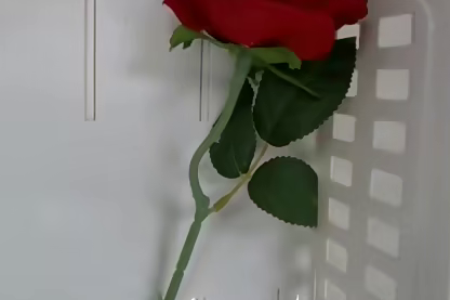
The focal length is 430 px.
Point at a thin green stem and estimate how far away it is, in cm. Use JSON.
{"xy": [242, 67], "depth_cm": 23.5}
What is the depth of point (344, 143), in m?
0.244
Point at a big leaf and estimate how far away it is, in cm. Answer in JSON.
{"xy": [280, 113], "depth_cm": 23.1}
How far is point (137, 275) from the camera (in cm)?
23.8
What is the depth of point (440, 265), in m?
0.182
